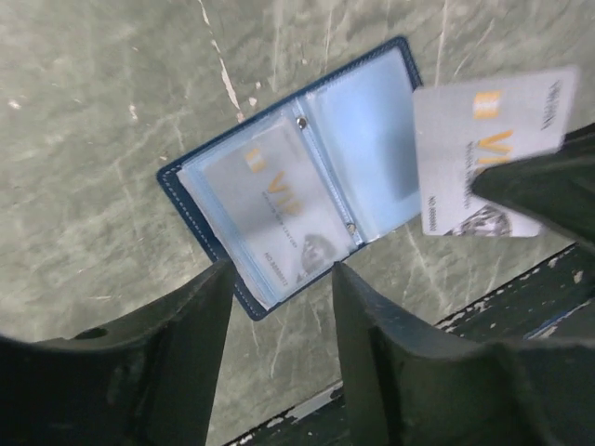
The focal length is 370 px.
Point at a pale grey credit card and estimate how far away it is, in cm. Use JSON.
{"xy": [267, 185], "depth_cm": 19.5}
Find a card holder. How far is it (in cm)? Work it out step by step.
Pixel: (310, 180)
Endpoints: (278, 103), (359, 247)
Size in pixels = √((359 − 278)² + (247 − 103)²) = 165 px
Physical size ≈ 9.8 cm
Depth = focal length × physical size / size in pixels = 370 × 9.8 / 165 = 22.0 cm
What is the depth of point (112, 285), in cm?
18.8
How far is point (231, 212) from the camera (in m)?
0.192
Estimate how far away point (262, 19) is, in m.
0.183
